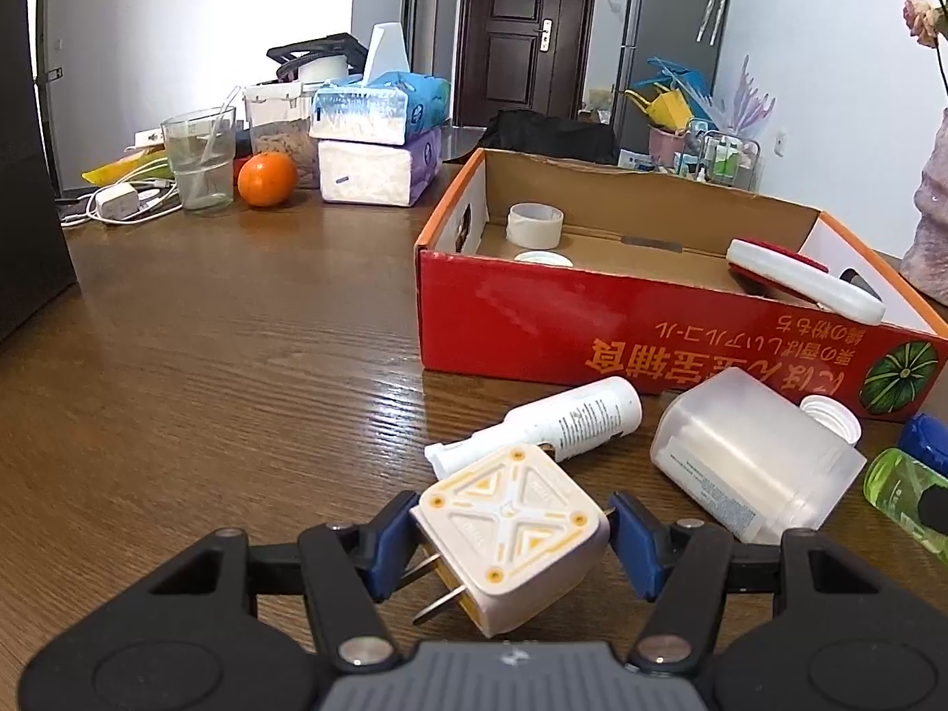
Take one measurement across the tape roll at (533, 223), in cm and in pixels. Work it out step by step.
Physical size ≈ 4.5 cm
Edges: (507, 223), (561, 230)
Size in the image = sqrt((561 - 507)^2 + (230 - 223)^2) = 54 px
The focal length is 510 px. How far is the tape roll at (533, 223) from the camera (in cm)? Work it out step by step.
Depth = focal length * physical size / size in the image = 510 * 4.5 / 54 = 42.5 cm
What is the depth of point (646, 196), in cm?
42.2
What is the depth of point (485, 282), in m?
0.234
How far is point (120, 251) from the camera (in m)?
0.378
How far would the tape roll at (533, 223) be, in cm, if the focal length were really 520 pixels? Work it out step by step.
Depth = focal length * physical size / size in the image = 520 * 4.5 / 54 = 43.3 cm
